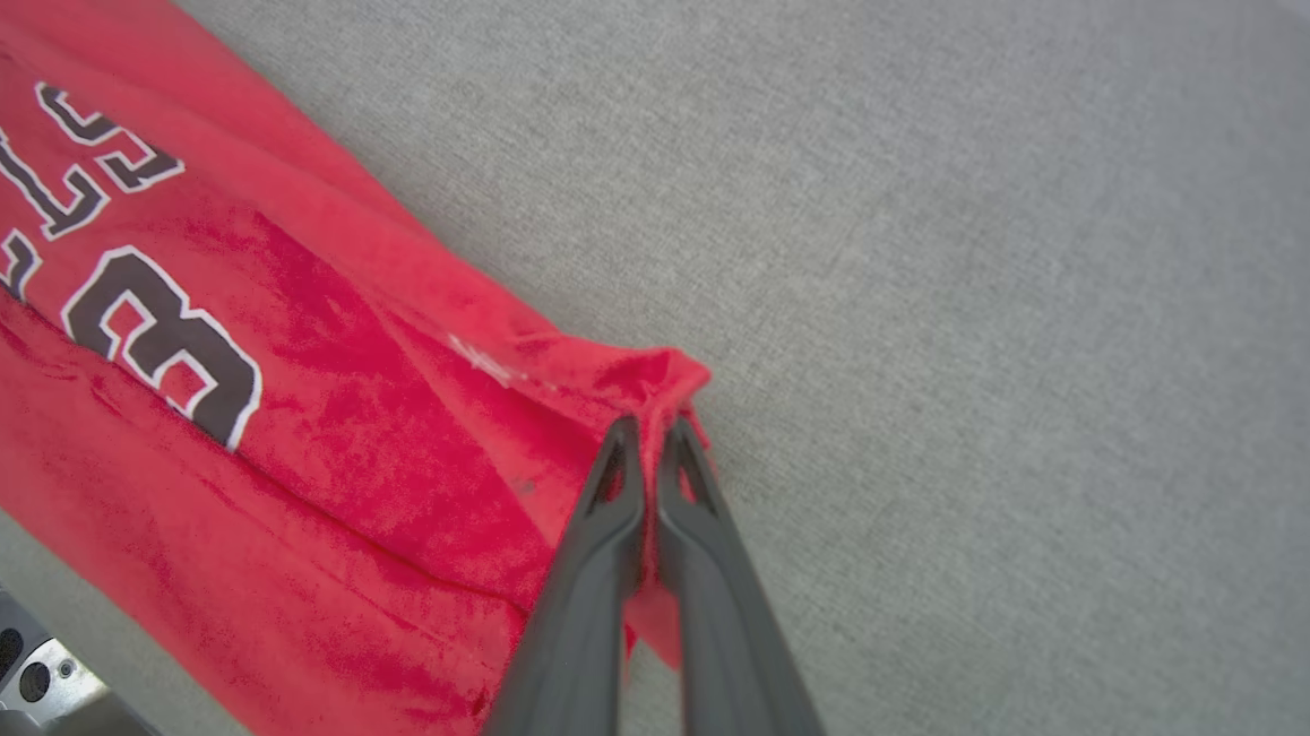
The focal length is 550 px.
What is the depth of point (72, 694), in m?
0.36
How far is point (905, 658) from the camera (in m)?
0.16
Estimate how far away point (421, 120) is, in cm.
18.5
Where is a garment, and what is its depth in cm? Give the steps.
Location: (316, 524)
Edge pixels: (73, 566), (350, 158)
Span in the image = √((350 - 73)² + (566 - 158)²) = 493 px
Actual span ≈ 15.8 cm
Depth = focal length × actual span / span in the image = 550 × 15.8 / 493 = 17.6 cm
